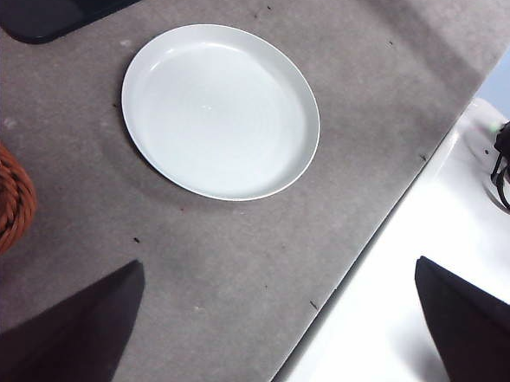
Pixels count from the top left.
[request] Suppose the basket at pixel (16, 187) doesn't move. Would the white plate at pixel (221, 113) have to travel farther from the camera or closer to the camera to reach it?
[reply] closer
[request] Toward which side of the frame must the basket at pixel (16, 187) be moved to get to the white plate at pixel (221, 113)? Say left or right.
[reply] right
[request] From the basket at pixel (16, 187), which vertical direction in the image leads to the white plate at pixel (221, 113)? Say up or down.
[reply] up
